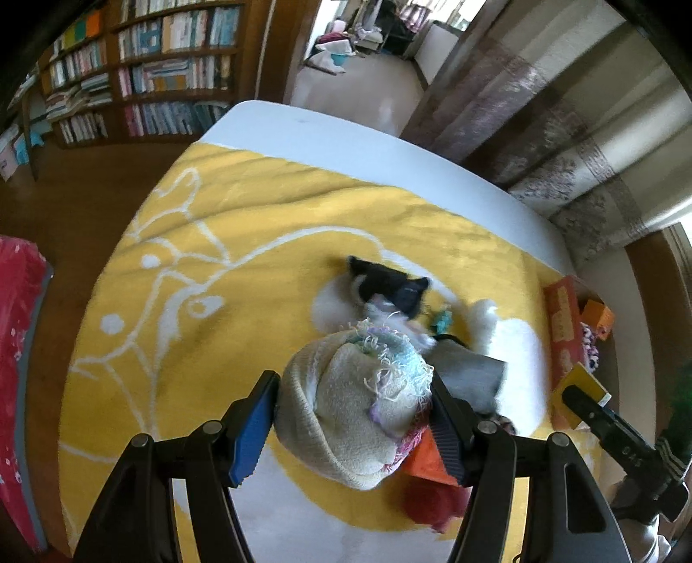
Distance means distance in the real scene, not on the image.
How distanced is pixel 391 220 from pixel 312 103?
1.89 metres

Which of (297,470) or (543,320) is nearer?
(297,470)

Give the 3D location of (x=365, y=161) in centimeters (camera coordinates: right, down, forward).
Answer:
(2.2, -20.4, 34.1)

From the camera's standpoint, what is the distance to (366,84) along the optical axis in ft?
6.36

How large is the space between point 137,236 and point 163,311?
92 mm

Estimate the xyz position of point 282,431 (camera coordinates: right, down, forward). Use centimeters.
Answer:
(-2.8, 5.2, 9.7)

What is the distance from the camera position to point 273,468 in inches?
6.52

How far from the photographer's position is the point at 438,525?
156 mm

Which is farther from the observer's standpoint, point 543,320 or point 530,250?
point 530,250

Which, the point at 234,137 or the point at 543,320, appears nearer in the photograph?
the point at 234,137

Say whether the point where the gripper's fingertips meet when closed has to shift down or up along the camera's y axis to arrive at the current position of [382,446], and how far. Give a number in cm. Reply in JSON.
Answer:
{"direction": "down", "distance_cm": 1.8}

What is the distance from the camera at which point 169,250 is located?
0.20 metres

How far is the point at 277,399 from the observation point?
0.345 feet

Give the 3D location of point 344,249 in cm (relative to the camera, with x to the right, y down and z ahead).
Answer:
(-0.5, -5.5, 26.2)

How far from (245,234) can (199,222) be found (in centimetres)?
4.9

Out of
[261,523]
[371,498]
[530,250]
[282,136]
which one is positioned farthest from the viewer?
[530,250]

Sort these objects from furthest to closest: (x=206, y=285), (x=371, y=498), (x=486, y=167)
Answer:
(x=486, y=167)
(x=206, y=285)
(x=371, y=498)

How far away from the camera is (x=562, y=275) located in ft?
1.33

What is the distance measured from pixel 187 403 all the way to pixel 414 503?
0.639 feet

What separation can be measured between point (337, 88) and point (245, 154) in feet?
7.31

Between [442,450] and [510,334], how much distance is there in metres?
0.27

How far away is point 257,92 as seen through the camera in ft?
3.26

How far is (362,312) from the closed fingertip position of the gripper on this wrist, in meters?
0.11

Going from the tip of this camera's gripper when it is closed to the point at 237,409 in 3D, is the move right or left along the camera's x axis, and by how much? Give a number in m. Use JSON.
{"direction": "left", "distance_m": 0.040}

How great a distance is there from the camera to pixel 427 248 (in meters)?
0.30

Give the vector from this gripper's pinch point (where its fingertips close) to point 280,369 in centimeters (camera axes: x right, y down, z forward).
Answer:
(-5.4, 1.5, 6.8)

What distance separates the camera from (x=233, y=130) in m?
0.30
